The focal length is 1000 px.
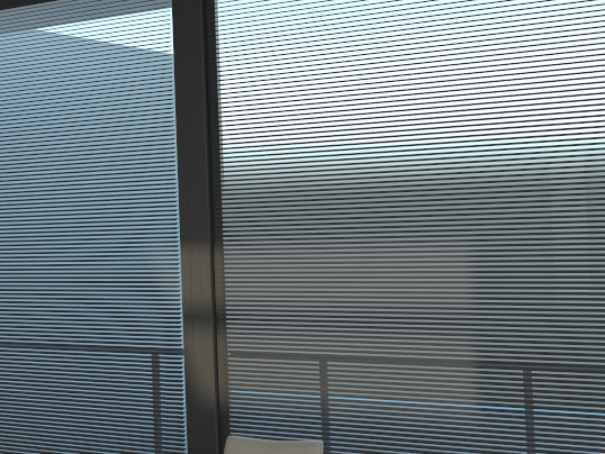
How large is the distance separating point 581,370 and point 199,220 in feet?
5.34

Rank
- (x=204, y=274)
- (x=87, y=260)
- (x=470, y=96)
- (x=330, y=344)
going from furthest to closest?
(x=87, y=260) → (x=204, y=274) → (x=330, y=344) → (x=470, y=96)

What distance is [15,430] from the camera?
4.67 meters

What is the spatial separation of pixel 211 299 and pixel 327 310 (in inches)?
21.0

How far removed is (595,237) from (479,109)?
60cm

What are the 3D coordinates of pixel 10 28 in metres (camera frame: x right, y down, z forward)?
(-1.34, -0.91, 4.60)

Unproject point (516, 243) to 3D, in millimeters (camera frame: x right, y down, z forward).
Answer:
(745, 57, 3449)

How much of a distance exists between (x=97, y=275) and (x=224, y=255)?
27.1 inches

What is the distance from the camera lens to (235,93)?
4010 millimetres

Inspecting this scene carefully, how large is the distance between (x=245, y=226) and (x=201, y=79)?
24.9 inches

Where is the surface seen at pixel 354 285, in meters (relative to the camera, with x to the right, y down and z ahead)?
(0.20, 0.22, 3.75)

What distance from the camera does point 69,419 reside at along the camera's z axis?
4.50m

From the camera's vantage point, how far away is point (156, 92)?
4.20m

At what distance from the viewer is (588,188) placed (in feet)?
10.8

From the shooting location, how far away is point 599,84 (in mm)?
3276

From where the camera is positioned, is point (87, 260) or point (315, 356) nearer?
point (315, 356)

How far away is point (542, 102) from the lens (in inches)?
132

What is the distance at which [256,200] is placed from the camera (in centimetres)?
398

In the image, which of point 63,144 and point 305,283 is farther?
point 63,144

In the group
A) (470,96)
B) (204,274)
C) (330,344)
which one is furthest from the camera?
(204,274)

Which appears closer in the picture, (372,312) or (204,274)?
(372,312)

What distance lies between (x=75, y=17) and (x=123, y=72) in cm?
37

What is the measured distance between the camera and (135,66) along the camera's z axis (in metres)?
4.25
